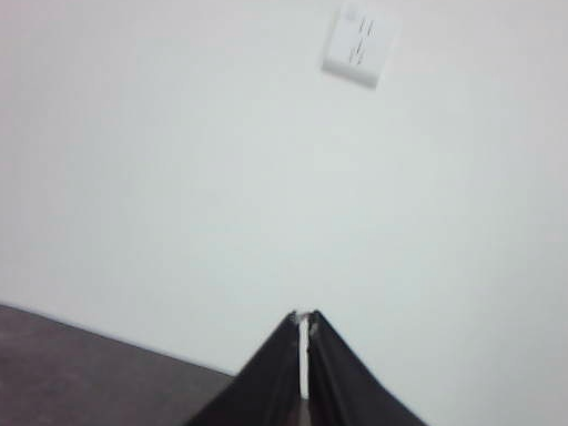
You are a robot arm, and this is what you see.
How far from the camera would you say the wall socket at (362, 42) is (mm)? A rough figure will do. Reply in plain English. In camera coordinates, the wall socket at (362, 42) has a depth of 710 mm.
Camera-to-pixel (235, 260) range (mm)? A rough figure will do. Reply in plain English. The range from the camera to pixel (235, 260) is 749 mm.
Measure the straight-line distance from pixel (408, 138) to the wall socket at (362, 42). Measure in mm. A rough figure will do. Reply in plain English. The wall socket at (362, 42) lies at a distance from pixel (408, 138) of about 152 mm.
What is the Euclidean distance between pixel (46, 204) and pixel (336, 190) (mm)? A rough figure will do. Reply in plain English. Pixel (46, 204) and pixel (336, 190) sit about 419 mm from each other.
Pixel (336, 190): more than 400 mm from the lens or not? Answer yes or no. yes
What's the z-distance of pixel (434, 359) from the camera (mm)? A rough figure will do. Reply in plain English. The camera depth at pixel (434, 359) is 761 mm.
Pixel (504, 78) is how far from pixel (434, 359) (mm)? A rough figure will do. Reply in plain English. Taking depth into account, pixel (434, 359) and pixel (504, 78) are 432 mm apart.
